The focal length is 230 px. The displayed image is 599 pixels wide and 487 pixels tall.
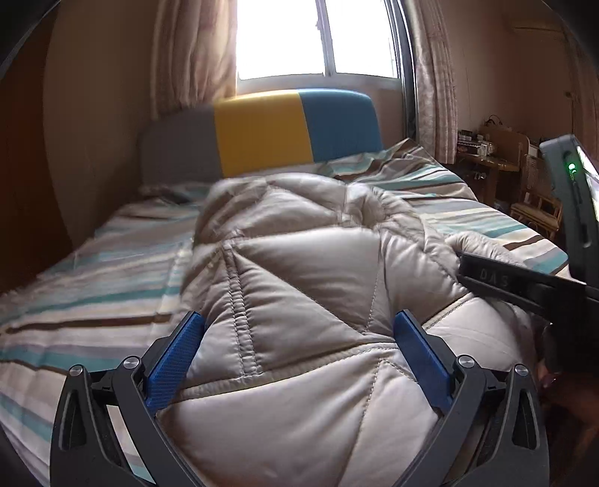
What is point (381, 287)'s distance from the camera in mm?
117

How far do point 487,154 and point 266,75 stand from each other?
1570 mm

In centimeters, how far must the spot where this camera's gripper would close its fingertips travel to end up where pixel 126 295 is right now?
27.4

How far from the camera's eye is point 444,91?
3.009 ft

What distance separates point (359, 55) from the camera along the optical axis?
40.37 inches

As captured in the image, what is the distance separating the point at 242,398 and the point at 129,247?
1.790ft

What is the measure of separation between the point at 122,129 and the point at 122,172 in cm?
25.4

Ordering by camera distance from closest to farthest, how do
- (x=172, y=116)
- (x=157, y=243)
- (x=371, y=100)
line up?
(x=157, y=243) → (x=172, y=116) → (x=371, y=100)

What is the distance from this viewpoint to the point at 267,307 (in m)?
0.10

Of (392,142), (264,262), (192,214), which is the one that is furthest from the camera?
(392,142)

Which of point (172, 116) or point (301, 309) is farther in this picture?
point (172, 116)

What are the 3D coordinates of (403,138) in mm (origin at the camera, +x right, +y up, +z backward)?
(653, 719, -1268)

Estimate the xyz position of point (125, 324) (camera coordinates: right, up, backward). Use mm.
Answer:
(-208, -88, -206)

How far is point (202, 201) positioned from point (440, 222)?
74.1cm

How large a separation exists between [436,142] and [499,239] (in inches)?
44.12

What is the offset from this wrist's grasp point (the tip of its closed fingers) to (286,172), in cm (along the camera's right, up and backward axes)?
(-5.8, 34.4, -75.2)

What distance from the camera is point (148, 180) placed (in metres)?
0.80

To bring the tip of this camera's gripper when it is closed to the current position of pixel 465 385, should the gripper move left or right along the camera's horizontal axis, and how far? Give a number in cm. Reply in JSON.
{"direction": "right", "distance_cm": 5.1}

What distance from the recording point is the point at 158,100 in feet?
2.58

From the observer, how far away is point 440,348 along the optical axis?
0.07m

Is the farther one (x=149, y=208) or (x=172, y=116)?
(x=172, y=116)

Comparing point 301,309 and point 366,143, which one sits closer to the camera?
point 301,309

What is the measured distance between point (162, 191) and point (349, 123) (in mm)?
848

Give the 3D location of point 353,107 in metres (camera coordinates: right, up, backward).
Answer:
(0.245, 0.667, -0.917)

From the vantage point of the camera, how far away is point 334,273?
0.383 ft

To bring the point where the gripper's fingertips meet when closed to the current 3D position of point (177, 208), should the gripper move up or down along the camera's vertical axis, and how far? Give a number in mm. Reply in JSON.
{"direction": "up", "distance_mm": 176}

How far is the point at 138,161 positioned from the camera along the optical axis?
77.7cm
